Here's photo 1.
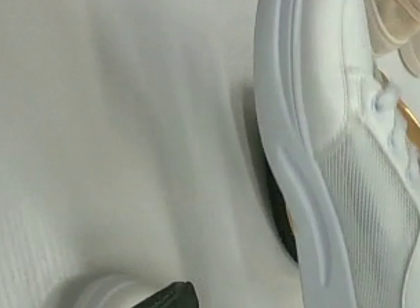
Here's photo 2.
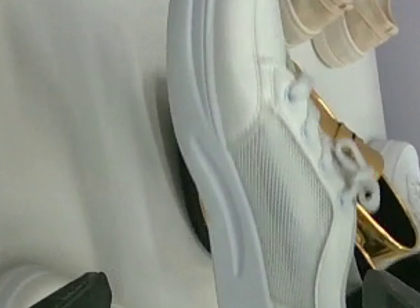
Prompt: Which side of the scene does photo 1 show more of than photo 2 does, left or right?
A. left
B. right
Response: A

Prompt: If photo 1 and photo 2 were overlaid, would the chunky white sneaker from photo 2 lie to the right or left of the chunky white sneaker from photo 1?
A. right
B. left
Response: B

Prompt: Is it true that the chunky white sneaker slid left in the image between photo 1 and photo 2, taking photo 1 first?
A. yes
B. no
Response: A

